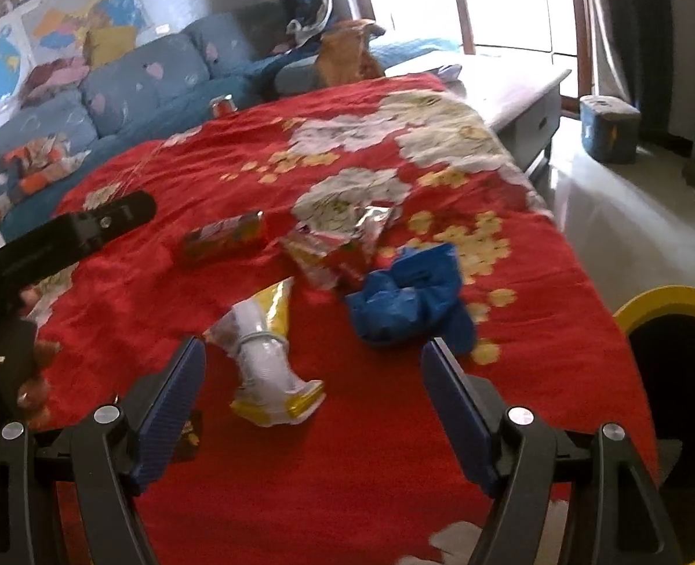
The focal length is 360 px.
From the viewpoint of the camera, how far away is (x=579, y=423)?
0.14 meters

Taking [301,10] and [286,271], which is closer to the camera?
[286,271]

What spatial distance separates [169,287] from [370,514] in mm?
250

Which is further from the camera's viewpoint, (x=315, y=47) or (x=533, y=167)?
(x=315, y=47)

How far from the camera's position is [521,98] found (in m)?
0.85

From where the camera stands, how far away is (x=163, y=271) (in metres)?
0.31

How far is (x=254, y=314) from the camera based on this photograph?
0.20m

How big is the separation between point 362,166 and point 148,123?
1882 millimetres

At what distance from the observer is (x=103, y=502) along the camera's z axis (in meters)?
0.04

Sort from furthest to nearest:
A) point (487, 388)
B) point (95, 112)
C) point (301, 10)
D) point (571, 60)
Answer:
point (301, 10) → point (95, 112) → point (571, 60) → point (487, 388)

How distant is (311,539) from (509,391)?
120 millimetres

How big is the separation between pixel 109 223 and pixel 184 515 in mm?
156

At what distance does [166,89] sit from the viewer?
203.2 cm

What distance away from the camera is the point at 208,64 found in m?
2.20

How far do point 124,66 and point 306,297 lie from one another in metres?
2.67

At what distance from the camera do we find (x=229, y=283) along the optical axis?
27.7 centimetres

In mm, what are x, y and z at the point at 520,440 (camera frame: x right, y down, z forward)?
(40, 36, 69)

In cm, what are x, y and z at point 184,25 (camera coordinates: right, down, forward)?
(-132.4, -213.1, 215.6)

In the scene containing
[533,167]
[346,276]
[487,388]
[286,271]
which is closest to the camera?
[487,388]

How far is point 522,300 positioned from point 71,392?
34.2 cm

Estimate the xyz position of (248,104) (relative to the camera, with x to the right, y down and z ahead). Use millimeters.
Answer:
(-570, -1050, 1856)

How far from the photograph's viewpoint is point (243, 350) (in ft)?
0.60

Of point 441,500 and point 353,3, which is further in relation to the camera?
point 353,3
